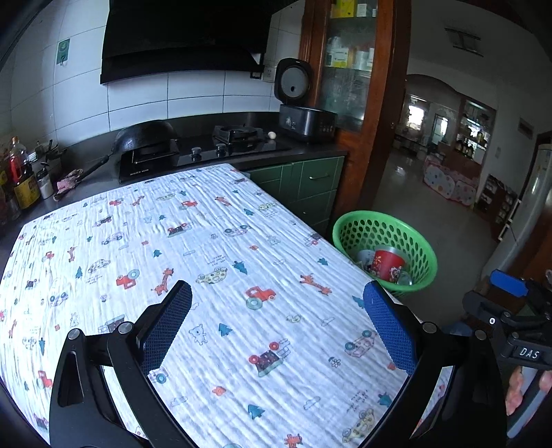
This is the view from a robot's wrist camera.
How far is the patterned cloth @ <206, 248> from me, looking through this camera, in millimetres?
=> 349 millimetres.
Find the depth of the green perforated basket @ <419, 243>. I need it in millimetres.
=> 470 millimetres.
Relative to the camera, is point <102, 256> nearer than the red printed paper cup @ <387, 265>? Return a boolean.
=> True
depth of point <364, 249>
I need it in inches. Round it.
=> 23 inches.
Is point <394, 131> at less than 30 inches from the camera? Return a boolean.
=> False
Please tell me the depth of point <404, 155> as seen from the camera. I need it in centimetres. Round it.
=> 484 centimetres.
